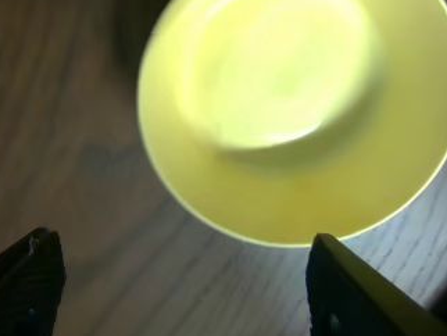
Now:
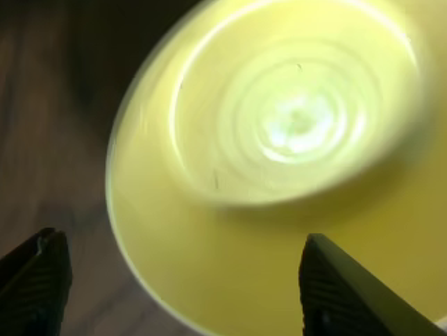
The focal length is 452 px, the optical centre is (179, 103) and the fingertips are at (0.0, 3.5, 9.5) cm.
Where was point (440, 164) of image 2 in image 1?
[389, 112]
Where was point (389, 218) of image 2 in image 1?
[354, 156]
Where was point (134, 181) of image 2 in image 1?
[157, 127]
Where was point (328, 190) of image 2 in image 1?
[309, 136]
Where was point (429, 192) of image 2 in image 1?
[382, 133]
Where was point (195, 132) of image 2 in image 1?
[204, 91]
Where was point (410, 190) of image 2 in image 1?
[369, 134]
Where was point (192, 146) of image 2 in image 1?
[202, 102]
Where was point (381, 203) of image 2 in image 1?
[349, 145]
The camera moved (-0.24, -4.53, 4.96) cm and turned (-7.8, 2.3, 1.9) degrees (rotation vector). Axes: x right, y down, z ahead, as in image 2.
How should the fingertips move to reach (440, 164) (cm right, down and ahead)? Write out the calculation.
Same point in image 1: (389, 112)
Lens distortion: small
Without the rotation = (389, 112) rotated by (7.8, -2.3, -1.9) degrees = (368, 44)
Shift in y = 44 - 164 = -120 px
Pixels from centre = 44 - 103 = -59 px
Depth = (focal length * move down - pixels from centre * move ahead) / shift = (452 * (-4.53) - (-59) * 4.96) / (-120) = (-2047.56 - (-292.64)) / (-120) = -1754.92 / (-120) = 14.6 cm
Right of the camera = (x - centre x) * depth / focal length = (440 - 179) * 14.6 / 452 = 8.4 cm
Down from the camera = (y - centre y) * depth / focal length = (164 - 103) * 14.6 / 452 = 2.0 cm
From the fingertips = (right, down, depth) - fingertips = (8.4, 2.0, 14.6) - (0.0, 3.5, 9.5) = (8.4, -1.5, 5.1) cm
Would closing now pinch that exact spot? no
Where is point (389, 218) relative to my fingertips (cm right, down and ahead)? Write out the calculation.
Same point in image 1: (354, 156)
Lens distortion: small
Without the rotation = (354, 156) rotated by (7.8, -2.3, -1.9) degrees = (333, 89)
Shift in y = 89 - 218 = -129 px
Pixels from centre = 89 - 103 = -14 px
Depth = (focal length * move down - pixels from centre * move ahead) / shift = (452 * (-4.53) - (-14) * 4.96) / (-129) = (-2047.56 - (-69.44)) / (-129) = -1978.12 / (-129) = 15.3 cm
Right of the camera = (x - centre x) * depth / focal length = (389 - 179) * 15.3 / 452 = 7.1 cm
Down from the camera = (y - centre y) * depth / focal length = (218 - 103) * 15.3 / 452 = 3.9 cm
From the fingertips = (right, down, depth) - fingertips = (7.1, 3.9, 15.3) - (0.0, 3.5, 9.5) = (7.1, 0.4, 5.8) cm
Would closing now pinch that exact spot? no
